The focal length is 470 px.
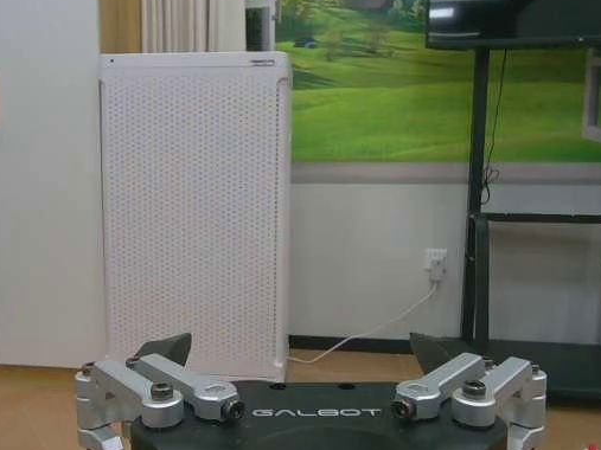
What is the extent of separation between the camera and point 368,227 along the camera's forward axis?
188.7 centimetres

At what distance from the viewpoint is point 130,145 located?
136.9cm

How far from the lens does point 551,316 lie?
186.8cm

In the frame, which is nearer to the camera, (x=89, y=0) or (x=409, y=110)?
(x=89, y=0)

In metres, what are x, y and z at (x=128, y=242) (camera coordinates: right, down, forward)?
(-0.522, 0.053, 1.394)

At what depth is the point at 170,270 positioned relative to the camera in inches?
54.88

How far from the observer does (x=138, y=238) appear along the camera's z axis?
1392 mm

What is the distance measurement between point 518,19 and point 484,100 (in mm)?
271

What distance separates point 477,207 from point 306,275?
2.305 ft

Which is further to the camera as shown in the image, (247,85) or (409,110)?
(409,110)

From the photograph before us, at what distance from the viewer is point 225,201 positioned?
4.479ft

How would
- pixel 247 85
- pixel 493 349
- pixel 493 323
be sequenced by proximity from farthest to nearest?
1. pixel 493 323
2. pixel 493 349
3. pixel 247 85

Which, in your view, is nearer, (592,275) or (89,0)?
(89,0)

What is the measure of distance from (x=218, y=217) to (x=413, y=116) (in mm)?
913

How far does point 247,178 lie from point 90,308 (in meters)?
0.667

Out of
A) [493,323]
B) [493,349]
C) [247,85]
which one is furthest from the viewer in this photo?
[493,323]

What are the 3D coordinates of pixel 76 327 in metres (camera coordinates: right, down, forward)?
(-0.728, 0.334, 1.470)

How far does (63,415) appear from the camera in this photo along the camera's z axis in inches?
52.26

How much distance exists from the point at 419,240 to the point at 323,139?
557 mm

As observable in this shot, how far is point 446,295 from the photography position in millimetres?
1890

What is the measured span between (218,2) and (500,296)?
1.553 meters

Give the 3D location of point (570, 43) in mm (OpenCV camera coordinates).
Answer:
(872, -587, 1548)

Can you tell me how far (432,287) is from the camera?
1.890 metres
